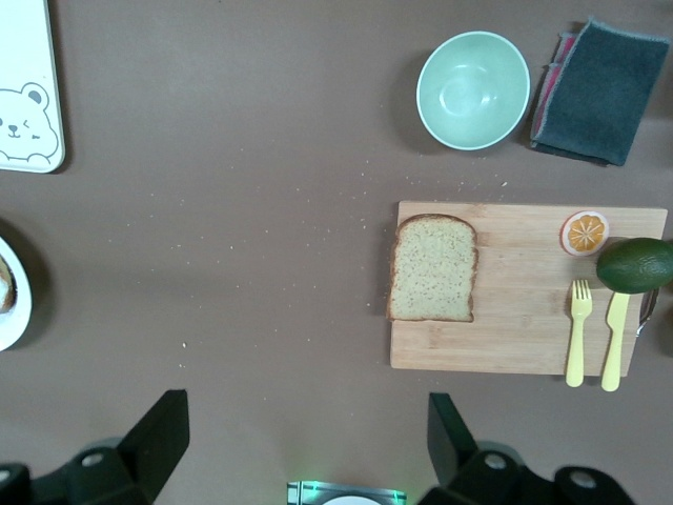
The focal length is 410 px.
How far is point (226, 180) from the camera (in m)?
0.532
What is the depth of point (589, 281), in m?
0.524
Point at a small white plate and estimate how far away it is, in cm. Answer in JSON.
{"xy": [15, 320], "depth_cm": 58.2}
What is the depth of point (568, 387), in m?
0.585
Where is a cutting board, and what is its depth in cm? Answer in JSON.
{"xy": [517, 334], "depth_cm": 55.2}
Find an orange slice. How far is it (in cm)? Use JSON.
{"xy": [585, 231], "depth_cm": 50.5}
